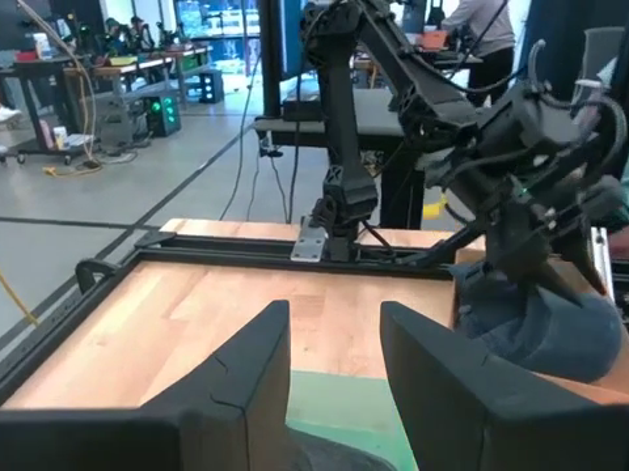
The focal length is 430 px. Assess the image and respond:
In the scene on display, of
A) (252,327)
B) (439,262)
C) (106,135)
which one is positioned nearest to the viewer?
(252,327)

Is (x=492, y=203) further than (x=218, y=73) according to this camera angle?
No

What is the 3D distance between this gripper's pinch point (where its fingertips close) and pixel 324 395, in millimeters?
359

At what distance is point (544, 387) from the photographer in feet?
0.21

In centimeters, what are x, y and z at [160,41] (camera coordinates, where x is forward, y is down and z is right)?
(497.5, -233.0, -184.5)

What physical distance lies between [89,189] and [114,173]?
1.316 feet

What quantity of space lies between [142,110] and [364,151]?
455.4cm

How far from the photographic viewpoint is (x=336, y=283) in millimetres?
700

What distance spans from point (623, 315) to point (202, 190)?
125.41 inches

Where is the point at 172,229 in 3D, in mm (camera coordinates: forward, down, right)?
(858, -12, -293)

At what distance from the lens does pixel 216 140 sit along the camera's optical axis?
485.3 centimetres

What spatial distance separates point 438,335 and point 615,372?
1.672 feet

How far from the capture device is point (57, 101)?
4.14 meters

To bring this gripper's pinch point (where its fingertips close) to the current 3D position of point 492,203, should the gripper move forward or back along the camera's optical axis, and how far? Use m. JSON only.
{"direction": "forward", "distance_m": 0.346}

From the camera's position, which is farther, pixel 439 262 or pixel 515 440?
pixel 439 262

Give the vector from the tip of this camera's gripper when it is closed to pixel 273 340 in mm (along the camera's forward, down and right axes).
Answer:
(-28, 0, -12)

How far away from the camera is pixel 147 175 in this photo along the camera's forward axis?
3824 mm

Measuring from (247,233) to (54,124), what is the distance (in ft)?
14.30

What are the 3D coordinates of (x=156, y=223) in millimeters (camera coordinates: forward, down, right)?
(2925, -87, -1112)

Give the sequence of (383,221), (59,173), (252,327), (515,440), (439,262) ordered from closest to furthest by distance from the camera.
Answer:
(515,440) < (252,327) < (439,262) < (383,221) < (59,173)

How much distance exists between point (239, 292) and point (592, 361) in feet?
1.54

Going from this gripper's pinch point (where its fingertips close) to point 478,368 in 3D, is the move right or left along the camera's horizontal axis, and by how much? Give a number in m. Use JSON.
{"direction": "right", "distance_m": 0.023}

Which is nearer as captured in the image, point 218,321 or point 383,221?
point 218,321

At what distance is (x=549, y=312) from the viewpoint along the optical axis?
0.47m

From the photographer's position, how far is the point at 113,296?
0.66 meters

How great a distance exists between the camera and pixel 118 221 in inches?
116.44

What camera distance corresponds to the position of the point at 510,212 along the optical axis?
0.44m
